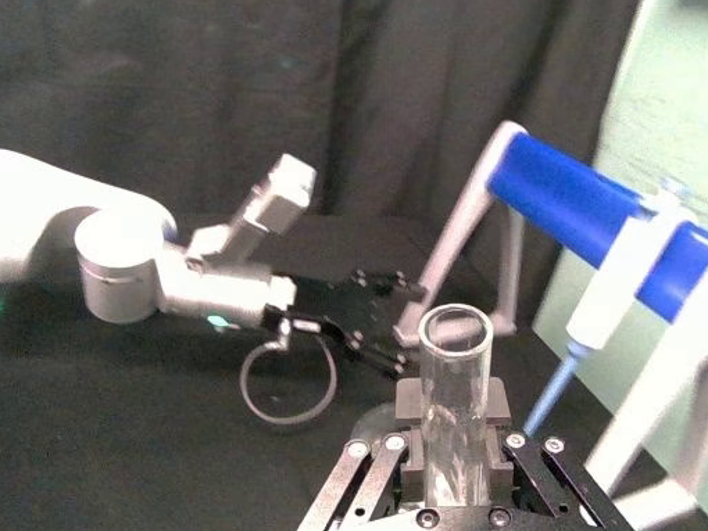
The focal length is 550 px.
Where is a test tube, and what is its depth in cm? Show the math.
Location: (454, 330)
Edge pixels: (422, 404), (486, 404)
Apparent size = 486 - 422 = 64 px
True size: about 1.8 cm
Distance from the camera = focal length * true size / apparent size = 550 * 1.8 / 64 = 15.5 cm
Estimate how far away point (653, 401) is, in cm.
38.4
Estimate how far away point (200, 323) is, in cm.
60.9
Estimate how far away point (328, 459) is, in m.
0.478
